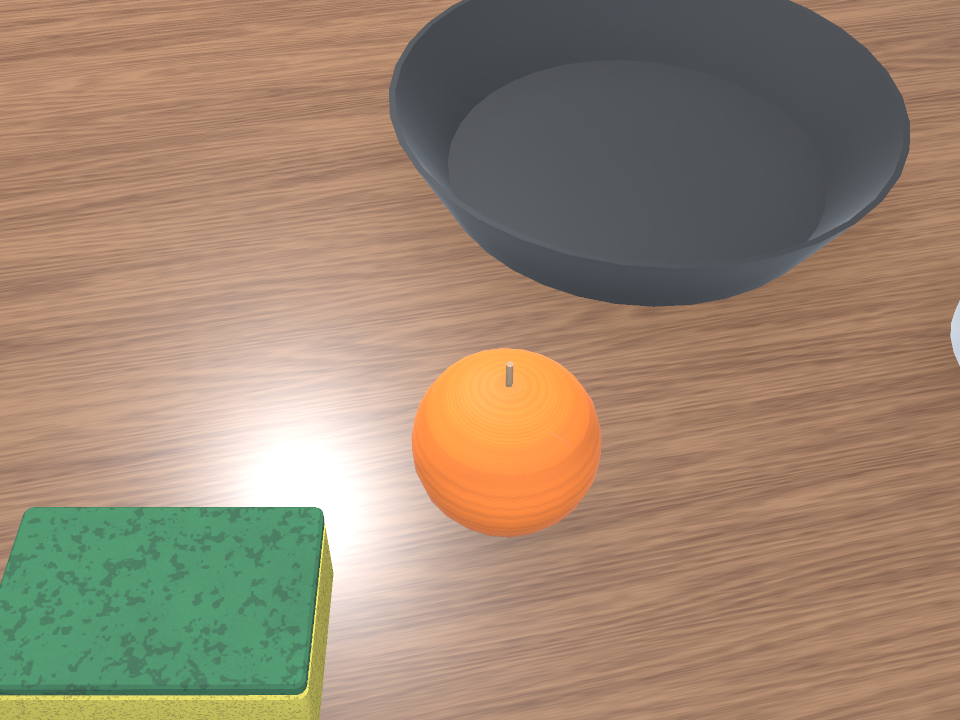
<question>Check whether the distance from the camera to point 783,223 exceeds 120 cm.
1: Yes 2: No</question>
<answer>2</answer>
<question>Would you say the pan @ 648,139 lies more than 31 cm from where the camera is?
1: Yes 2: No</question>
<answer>1</answer>
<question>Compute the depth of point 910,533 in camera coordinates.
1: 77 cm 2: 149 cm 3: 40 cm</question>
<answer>3</answer>
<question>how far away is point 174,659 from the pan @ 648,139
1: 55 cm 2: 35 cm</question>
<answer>2</answer>
